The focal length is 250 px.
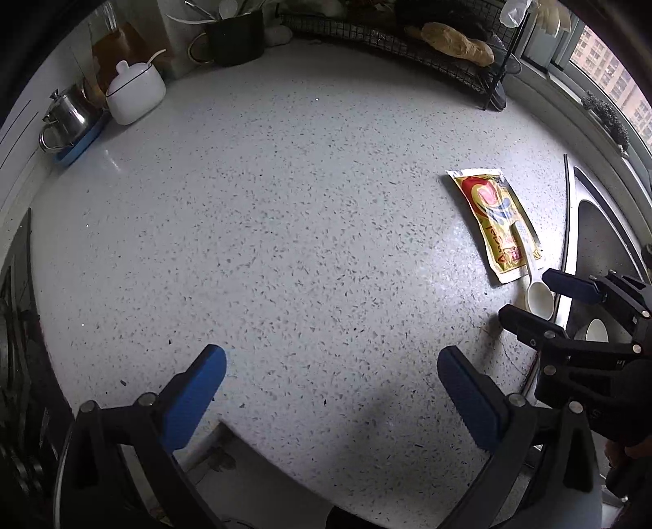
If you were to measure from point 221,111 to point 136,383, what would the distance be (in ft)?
0.85

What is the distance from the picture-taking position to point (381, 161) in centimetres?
17.6

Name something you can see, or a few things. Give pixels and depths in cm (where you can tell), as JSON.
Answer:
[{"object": "pale speckled stone counter", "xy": [285, 212], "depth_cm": 15.9}, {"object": "small steel jug", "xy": [67, 116]}, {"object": "dark mug", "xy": [234, 39]}, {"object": "white lidded pot", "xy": [135, 92]}, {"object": "window", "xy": [607, 68]}]

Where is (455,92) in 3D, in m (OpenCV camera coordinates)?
(0.165, -0.236, 0.230)

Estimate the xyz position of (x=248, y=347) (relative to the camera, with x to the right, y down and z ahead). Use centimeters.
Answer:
(-4.5, 4.2, 13.0)

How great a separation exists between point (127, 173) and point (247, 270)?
18.8 centimetres

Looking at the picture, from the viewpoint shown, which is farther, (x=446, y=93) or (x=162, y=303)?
(x=446, y=93)

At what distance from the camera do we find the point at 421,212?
0.526 feet

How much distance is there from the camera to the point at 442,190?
0.17 metres

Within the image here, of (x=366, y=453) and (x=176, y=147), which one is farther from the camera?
(x=176, y=147)

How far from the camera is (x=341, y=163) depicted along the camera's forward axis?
17.4 centimetres

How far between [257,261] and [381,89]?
23.2 cm

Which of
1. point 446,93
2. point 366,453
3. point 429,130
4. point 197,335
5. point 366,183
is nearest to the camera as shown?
point 366,453

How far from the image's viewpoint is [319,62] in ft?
0.79

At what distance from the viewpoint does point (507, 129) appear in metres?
0.21

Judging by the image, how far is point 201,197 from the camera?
0.536 ft

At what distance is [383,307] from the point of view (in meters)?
0.14

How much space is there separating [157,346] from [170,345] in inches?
0.42
